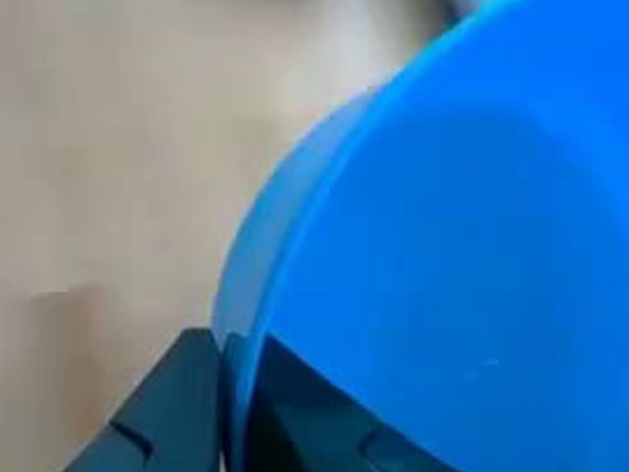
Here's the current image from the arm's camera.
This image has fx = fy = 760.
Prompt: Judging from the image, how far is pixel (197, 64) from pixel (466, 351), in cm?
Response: 27.8 cm

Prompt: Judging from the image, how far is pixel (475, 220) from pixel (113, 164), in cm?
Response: 24.6 cm

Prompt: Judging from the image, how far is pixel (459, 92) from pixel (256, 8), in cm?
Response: 30.1 cm

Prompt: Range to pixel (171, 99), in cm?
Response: 38.3 cm

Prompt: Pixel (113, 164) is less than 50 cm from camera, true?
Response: yes

